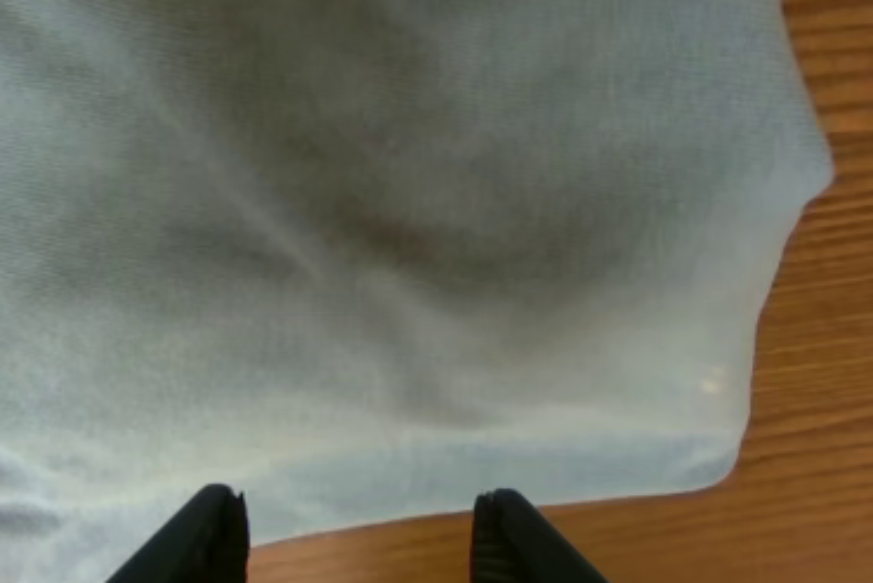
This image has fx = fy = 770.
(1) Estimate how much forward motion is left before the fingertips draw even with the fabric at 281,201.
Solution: 7 cm
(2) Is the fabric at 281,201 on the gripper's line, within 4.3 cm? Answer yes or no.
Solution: Yes
